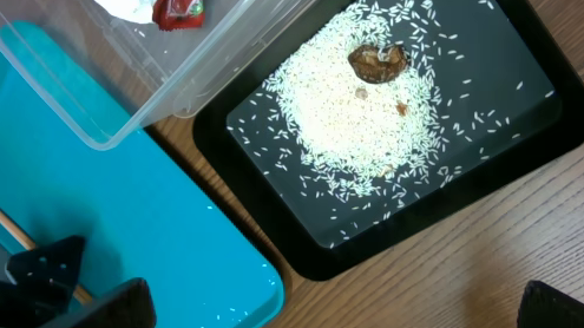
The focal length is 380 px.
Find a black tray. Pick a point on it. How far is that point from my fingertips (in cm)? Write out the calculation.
Where the fingertips would meet: at (333, 300), depth ≈ 9.5 cm
Black tray: at (328, 236), depth ≈ 37.7 cm
Ahead = object depth − fingertip depth = 37.7 − 9.5 = 28.2 cm
Right of the fingertips ≈ -0.5 cm
Down from the fingertips ≈ 4.0 cm
Total distance = √(ahead² + right² + down²) = √(28.2² + (-0.5)² + 4.0²) = 28.5 cm
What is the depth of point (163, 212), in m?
0.424
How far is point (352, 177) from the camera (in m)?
0.348
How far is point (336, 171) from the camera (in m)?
0.350
